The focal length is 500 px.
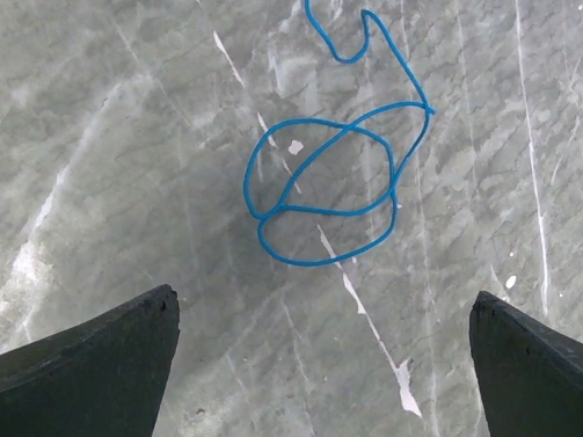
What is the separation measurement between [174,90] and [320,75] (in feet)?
0.223

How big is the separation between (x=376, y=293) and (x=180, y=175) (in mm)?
109

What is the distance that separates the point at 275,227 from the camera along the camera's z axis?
234mm

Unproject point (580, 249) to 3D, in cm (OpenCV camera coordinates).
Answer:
(17.4, 1.9, 28.4)

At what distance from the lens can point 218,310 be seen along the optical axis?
0.741ft

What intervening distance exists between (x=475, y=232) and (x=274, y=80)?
13.2cm

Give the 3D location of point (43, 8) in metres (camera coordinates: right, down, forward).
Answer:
(-0.097, -0.083, 0.211)

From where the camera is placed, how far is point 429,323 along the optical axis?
0.254 meters

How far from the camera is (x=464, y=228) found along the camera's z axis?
26.2cm

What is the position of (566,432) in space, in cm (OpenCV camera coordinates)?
(4.7, 3.6, 7.8)

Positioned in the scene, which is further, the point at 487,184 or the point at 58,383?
the point at 487,184

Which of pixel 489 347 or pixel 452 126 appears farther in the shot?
pixel 452 126

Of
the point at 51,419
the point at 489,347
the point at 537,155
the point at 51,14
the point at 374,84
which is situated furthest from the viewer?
the point at 537,155

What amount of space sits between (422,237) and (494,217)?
4.7 centimetres

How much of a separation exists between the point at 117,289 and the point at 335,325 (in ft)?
0.326

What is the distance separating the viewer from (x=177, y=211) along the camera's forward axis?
223 millimetres

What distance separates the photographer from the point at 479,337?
0.430ft

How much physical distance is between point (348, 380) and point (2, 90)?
0.193m

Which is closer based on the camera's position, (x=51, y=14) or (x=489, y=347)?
(x=489, y=347)

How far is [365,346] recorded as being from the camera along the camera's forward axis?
245mm

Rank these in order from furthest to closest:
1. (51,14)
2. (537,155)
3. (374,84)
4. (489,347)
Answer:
1. (537,155)
2. (374,84)
3. (51,14)
4. (489,347)

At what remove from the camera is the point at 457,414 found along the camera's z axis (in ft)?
0.845

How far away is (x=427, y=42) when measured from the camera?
0.848 feet
